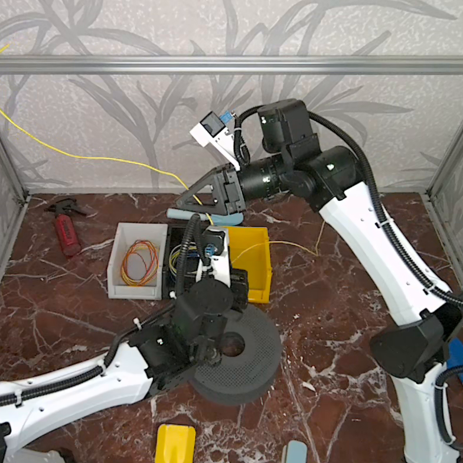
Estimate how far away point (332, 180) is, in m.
0.554
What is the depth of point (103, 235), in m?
1.143
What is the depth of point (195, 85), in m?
1.031
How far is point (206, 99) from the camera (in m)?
1.062
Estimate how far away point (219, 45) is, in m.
0.959
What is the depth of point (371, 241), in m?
0.539
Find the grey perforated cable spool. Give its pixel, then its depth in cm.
(257, 364), 84.7 cm
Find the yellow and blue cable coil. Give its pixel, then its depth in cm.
(193, 257), 108.1 cm
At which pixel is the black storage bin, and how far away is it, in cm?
(175, 235), 104.3 cm
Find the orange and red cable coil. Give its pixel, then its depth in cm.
(139, 266), 101.3 cm
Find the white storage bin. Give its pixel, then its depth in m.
(137, 260), 1.015 m
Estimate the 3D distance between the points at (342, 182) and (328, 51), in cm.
54.2
